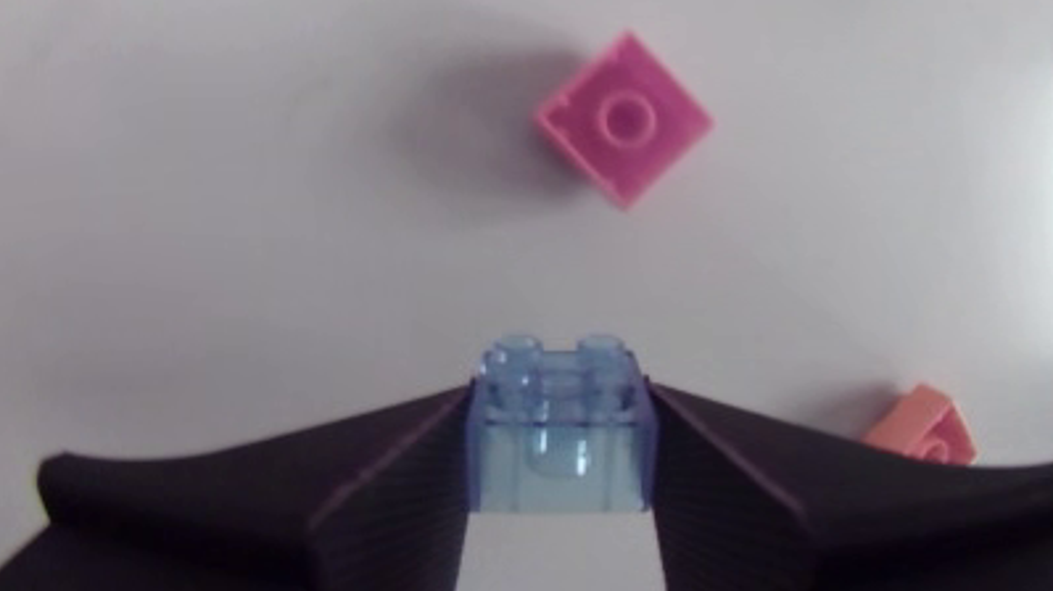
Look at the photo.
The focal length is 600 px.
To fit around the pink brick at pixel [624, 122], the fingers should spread 0.032 m.
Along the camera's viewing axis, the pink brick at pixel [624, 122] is 0.142 m out.
